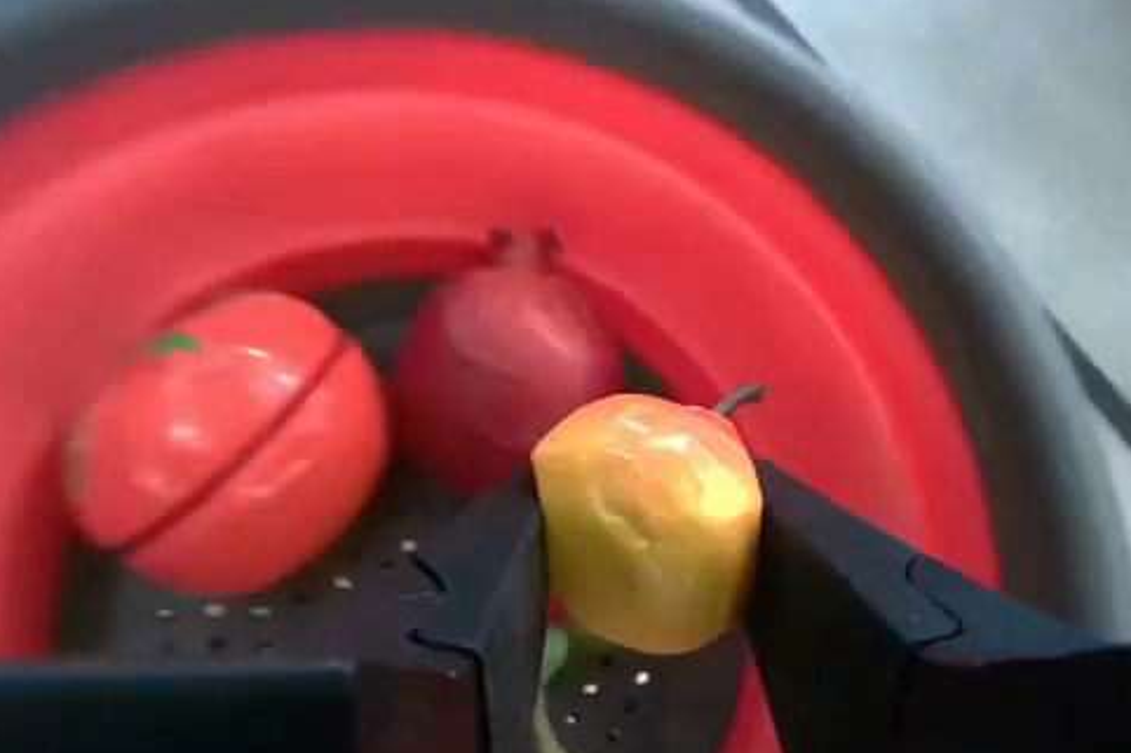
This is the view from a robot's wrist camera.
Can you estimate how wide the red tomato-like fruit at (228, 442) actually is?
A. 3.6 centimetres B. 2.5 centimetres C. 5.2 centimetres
C.
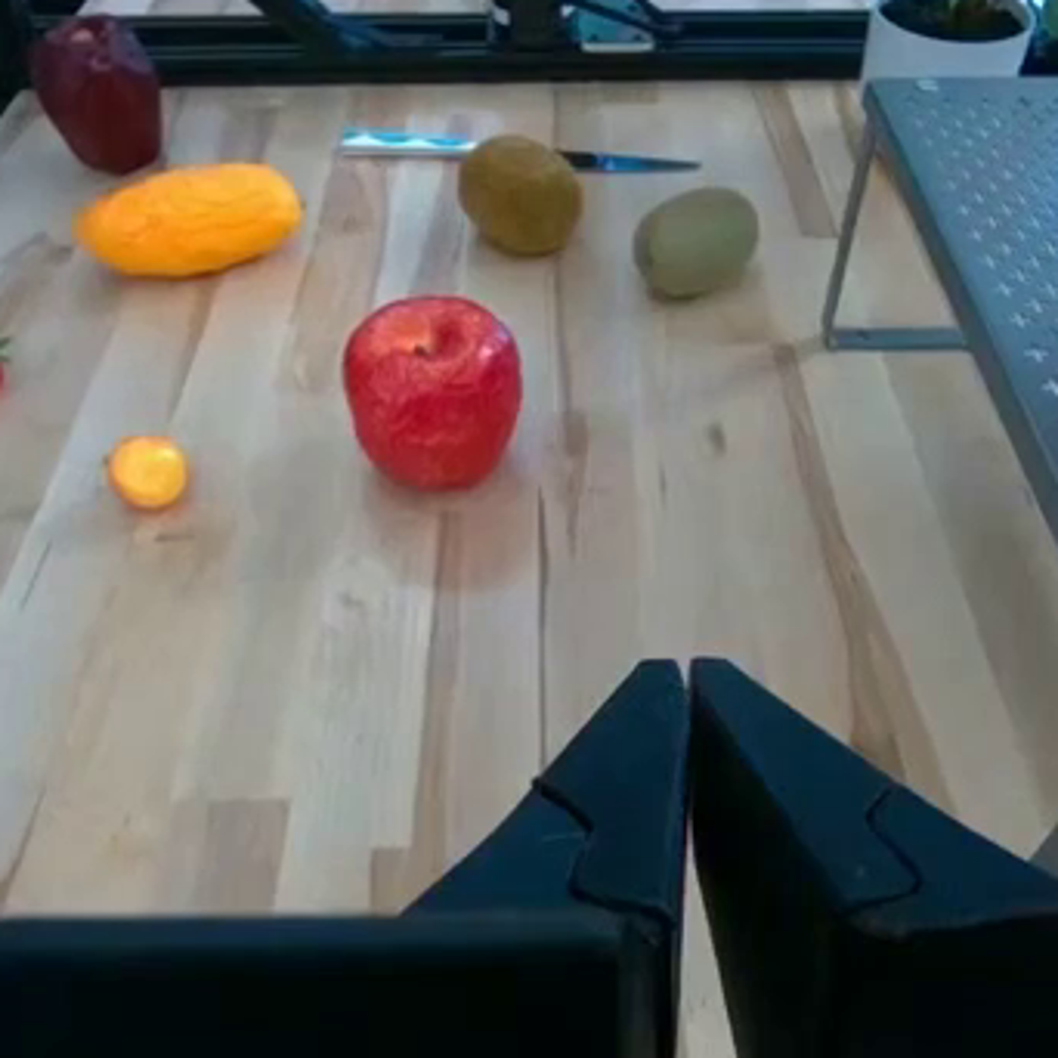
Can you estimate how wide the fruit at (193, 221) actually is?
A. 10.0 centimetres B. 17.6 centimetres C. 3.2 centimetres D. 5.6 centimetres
D.
